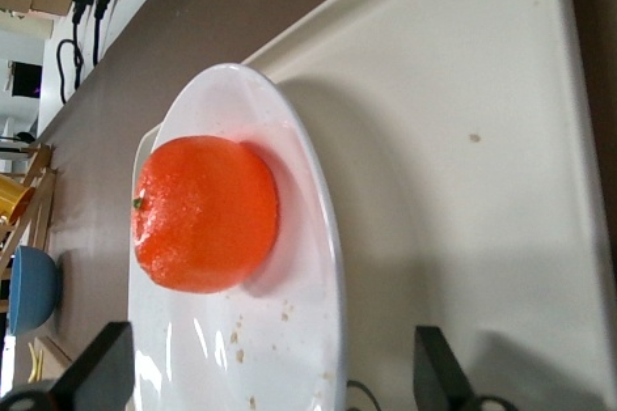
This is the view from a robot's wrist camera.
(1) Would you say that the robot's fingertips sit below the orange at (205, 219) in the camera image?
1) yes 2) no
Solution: 1
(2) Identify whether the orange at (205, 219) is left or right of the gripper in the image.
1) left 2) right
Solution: 1
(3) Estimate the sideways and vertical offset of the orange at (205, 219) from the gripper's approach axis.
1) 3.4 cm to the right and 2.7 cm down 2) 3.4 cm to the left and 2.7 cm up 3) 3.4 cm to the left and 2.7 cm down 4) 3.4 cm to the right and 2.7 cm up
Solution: 2
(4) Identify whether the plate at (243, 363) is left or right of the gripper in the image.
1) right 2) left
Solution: 2
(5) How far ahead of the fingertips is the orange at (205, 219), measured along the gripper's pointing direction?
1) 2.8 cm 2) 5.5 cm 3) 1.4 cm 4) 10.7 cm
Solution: 2
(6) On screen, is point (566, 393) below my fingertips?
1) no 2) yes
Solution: 2
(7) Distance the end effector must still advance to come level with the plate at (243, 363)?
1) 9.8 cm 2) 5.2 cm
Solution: 1
